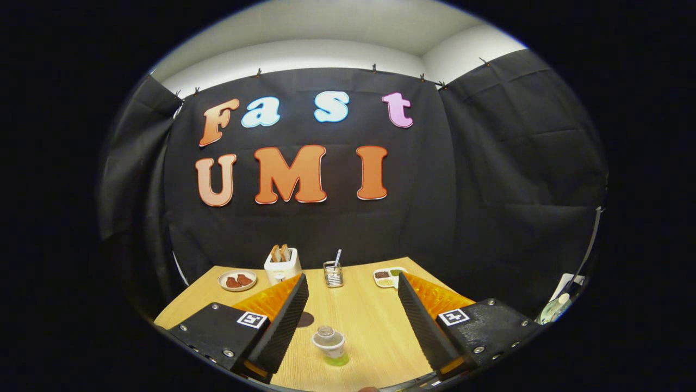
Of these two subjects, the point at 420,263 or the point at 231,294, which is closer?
the point at 231,294

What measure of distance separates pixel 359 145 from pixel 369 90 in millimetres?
439

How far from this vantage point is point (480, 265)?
2.502 feet

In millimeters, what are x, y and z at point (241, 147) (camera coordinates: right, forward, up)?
(-585, 765, 334)

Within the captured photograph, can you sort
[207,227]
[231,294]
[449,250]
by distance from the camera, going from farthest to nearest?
[449,250] → [207,227] → [231,294]

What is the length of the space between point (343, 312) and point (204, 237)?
0.914 metres

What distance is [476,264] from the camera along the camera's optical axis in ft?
2.597

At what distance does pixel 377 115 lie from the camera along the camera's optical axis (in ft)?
2.838

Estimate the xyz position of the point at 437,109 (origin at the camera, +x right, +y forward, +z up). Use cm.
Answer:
(57.2, 94.3, 72.0)

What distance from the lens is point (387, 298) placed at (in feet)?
1.788

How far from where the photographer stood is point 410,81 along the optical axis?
0.901 meters

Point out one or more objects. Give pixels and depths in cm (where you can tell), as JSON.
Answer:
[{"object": "wooden table", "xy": [364, 316], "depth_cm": 44.7}, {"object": "small clear bottle", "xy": [329, 344]}, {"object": "dark round coaster", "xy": [305, 319], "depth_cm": 42.2}, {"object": "metal holder", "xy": [334, 273], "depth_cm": 67.0}, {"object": "white divided tray", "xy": [389, 277], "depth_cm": 67.0}, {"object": "white toaster", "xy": [283, 264], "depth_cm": 54.5}]

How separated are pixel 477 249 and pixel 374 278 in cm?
63.1

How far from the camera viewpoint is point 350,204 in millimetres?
858

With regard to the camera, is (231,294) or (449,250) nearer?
(231,294)

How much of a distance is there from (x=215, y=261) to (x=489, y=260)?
158.6 centimetres

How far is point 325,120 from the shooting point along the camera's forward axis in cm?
82.7

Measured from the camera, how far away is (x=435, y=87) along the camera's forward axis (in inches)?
36.98
